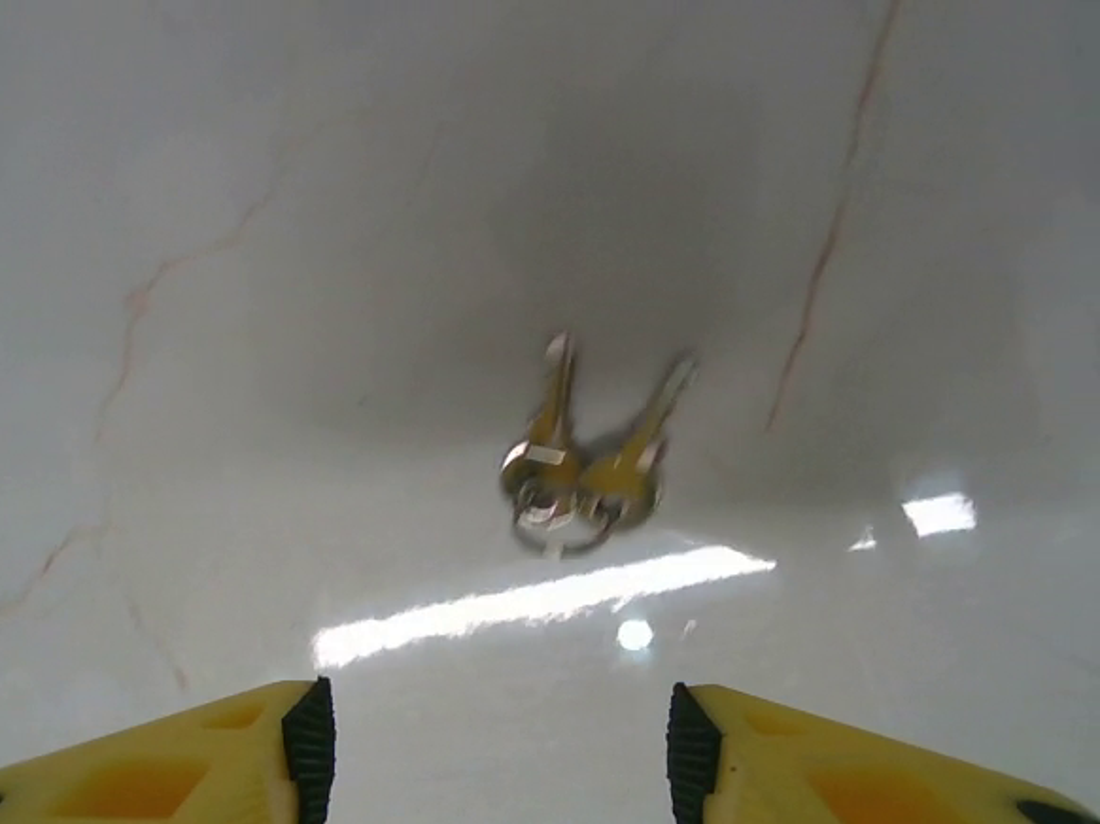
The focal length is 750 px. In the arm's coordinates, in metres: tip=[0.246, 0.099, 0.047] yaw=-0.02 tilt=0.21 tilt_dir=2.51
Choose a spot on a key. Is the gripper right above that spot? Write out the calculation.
Key: at (618, 486)
Where the gripper would land: (537, 584)
Error right in the picture ≈ 0.013 m
Error up in the picture ≈ 0.019 m
Picture right, in the arm's axes = (cos(yaw), sin(yaw)) = (cos(-0.02), sin(-0.02)) = (1.000, -0.020)
Picture up, in the arm's axes = (-sin(yaw), cos(yaw)) = (0.020, 1.000)
Move = error right · picture right + error up · picture up = 0.013 · (1.000, -0.020) + 0.019 · (0.020, 1.000) = (0.013, 0.019) m
Target = tip + move = (0.246, 0.099) + (0.013, 0.019) = (0.259, 0.118) m
Distance to move = √(0.013² + 0.019²) = 0.023 m
Lined up (within 0.02 m)? 0.023 ≥ 0.02, so no
